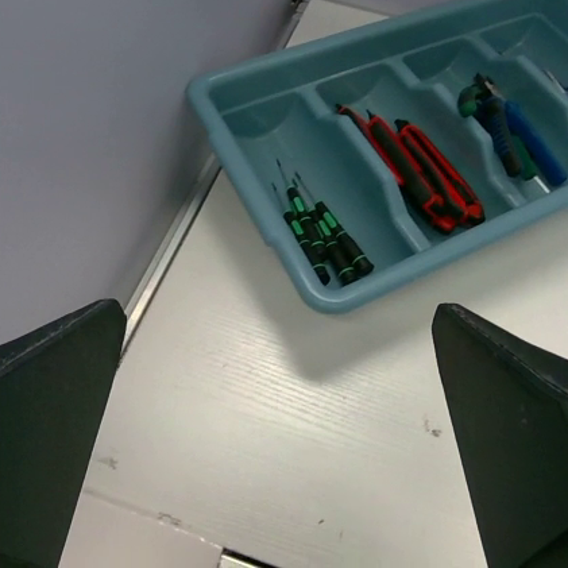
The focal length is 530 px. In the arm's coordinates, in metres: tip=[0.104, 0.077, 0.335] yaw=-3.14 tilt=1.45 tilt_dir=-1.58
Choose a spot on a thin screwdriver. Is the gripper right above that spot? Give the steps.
Thin screwdriver: at (298, 207)
Where the gripper would land: (273, 488)
Offset right in the image ≈ 0.017 m
Offset up in the image ≈ 0.268 m
Image right, in the arm's axes = (cos(yaw), sin(yaw)) = (cos(-3.14), sin(-3.14)) = (-1.000, -0.002)
Image up, in the arm's axes = (-sin(yaw), cos(yaw)) = (0.002, -1.000)
Move = offset right × image right + offset up × image up = 0.017 × (-1.000, -0.002) + 0.268 × (0.002, -1.000) = (-0.016, -0.268) m
Goal = tip + move = (0.104, 0.077) + (-0.016, -0.268) = (0.088, -0.191) m
Distance to move = √((-0.016)² + (-0.268)²) = 0.268 m
Lined up (within 0.02 m)? 0.268 ≥ 0.02, so no
